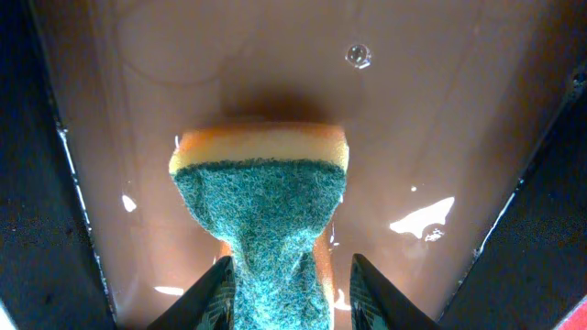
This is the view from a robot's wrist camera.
Measured against the claw, the sponge lies left.
For the fingertips to be even with the sponge, the arm must advance 0.8 centimeters.
In the gripper's camera frame, the direction toward the sponge is up.
